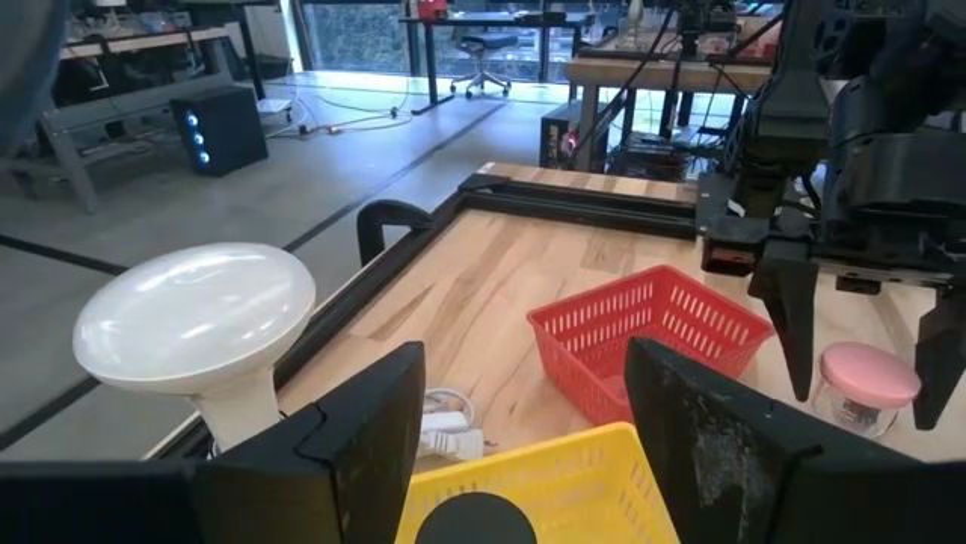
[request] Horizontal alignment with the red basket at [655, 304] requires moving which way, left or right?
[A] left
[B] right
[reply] B
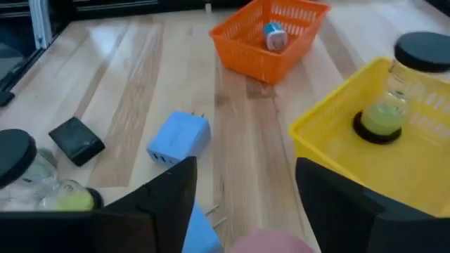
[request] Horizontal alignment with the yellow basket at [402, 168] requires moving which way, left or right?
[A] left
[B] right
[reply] B
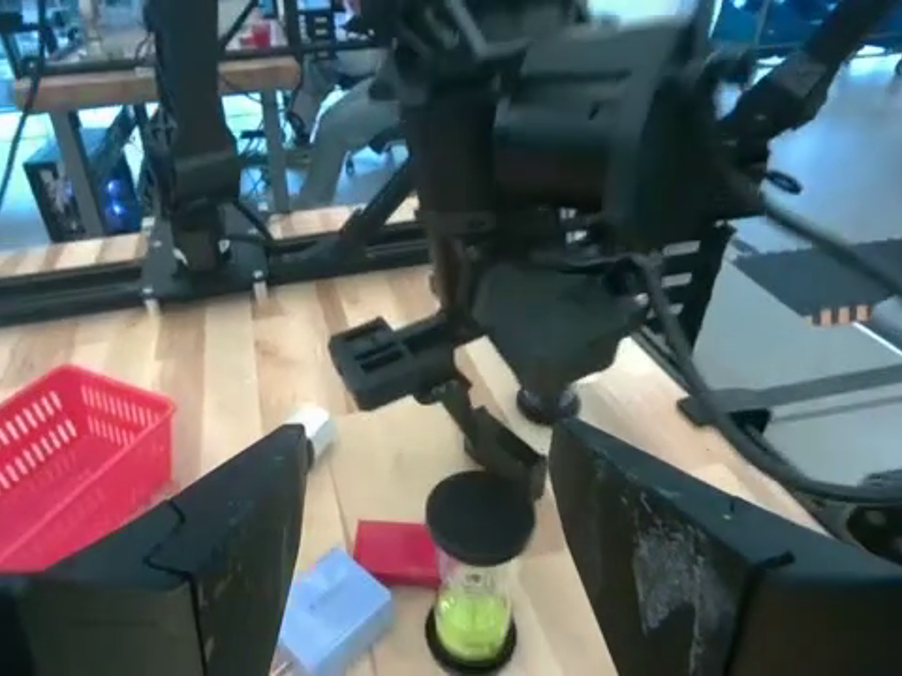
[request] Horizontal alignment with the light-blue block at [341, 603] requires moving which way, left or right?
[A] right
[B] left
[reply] B
